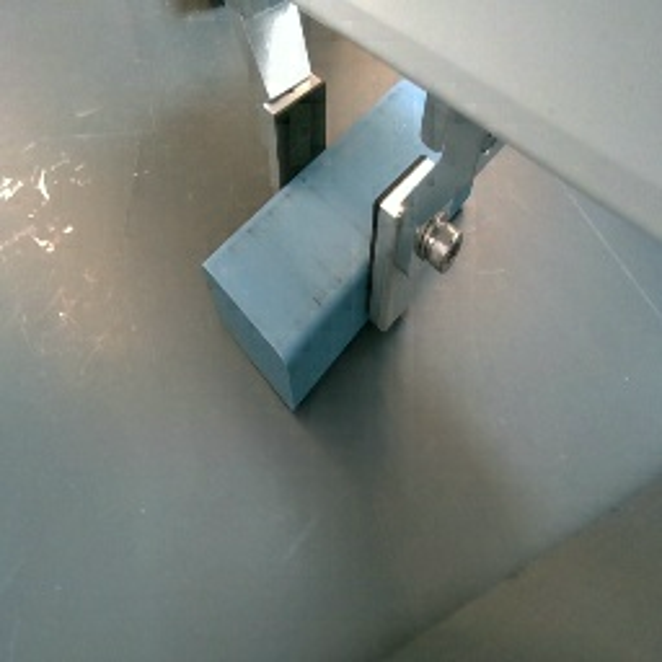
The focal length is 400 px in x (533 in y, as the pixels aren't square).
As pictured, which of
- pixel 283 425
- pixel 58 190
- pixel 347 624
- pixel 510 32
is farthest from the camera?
pixel 58 190

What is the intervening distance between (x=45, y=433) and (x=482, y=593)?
0.140m

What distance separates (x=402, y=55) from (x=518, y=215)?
4.43 inches

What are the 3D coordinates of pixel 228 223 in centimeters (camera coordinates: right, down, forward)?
(-3.9, -3.3, 16.5)

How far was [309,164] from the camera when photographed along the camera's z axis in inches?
6.20

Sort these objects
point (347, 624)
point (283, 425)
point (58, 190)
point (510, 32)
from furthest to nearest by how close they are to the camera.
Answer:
point (58, 190) → point (283, 425) → point (347, 624) → point (510, 32)

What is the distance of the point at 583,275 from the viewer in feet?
0.511

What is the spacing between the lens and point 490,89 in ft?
0.220

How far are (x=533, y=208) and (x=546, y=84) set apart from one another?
122 millimetres

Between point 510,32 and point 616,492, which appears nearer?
point 510,32

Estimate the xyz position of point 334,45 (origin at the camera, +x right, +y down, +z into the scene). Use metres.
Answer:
(0.006, -0.114, 0.213)

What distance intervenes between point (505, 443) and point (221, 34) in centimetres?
20.6

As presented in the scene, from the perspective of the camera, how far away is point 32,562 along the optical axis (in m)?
0.115

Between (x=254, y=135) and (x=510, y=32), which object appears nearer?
(x=510, y=32)

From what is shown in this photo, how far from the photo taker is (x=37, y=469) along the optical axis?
0.126 metres

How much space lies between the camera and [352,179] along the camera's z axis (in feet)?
0.482

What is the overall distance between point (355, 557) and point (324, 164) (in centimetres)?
10.2

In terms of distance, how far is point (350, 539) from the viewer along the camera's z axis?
0.118 m

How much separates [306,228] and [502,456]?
0.085 meters

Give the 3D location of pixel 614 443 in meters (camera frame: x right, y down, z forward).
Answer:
(0.094, 0.027, 0.130)

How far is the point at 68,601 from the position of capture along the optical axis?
0.112 m

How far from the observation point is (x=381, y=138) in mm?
156

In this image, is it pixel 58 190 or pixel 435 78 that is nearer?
pixel 435 78
